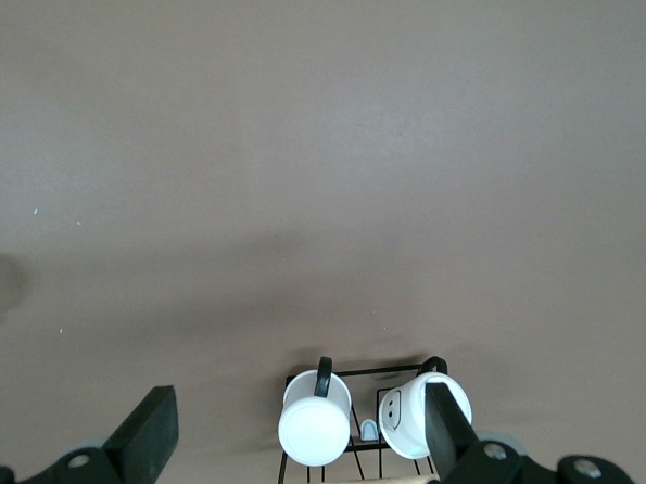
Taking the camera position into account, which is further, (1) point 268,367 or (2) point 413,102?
(1) point 268,367

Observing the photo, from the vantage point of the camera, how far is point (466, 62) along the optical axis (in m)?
0.570

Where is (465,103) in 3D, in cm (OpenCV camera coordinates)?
(19.8, -19.3, 57.9)

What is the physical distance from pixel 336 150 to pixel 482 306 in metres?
0.320

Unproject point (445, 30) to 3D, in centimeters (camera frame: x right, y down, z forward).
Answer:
(16.7, -28.8, 56.3)

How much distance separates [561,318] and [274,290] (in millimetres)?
439

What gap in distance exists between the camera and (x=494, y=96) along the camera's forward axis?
57.7cm

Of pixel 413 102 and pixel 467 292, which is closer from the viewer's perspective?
pixel 413 102

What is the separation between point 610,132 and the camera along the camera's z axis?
1.908 ft

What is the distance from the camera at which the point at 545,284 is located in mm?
622

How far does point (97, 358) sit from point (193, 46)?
0.490 m

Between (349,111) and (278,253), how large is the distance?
0.227 metres

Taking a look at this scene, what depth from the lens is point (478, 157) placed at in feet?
1.943

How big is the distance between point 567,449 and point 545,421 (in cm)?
6.4

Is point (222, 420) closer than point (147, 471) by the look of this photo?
No

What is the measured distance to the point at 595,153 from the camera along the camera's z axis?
0.587m

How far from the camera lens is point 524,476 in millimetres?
98

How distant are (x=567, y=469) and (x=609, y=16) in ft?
2.199

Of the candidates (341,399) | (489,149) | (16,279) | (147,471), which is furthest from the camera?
(16,279)

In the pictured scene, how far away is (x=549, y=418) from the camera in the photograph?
66.0 centimetres

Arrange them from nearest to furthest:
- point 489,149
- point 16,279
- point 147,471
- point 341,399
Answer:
point 147,471
point 341,399
point 489,149
point 16,279

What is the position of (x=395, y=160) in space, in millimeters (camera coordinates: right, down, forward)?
(103, -117, 595)

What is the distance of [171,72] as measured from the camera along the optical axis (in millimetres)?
580
